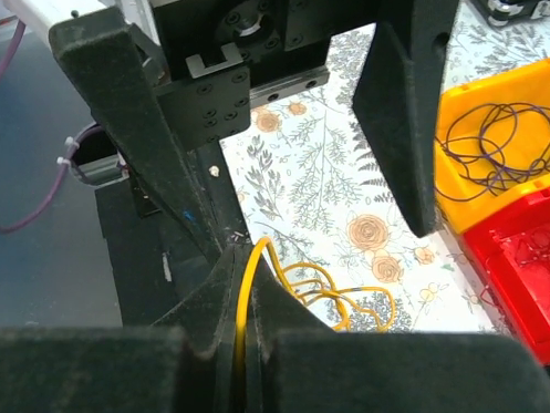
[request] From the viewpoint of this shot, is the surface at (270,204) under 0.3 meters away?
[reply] no
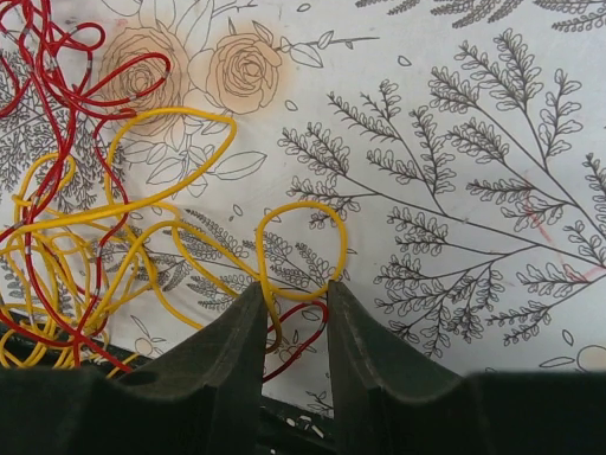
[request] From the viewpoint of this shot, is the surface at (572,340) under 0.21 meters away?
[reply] yes
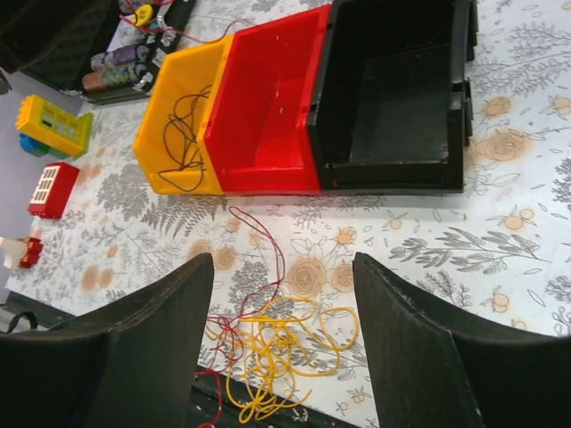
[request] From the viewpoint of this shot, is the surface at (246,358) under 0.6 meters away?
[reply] yes
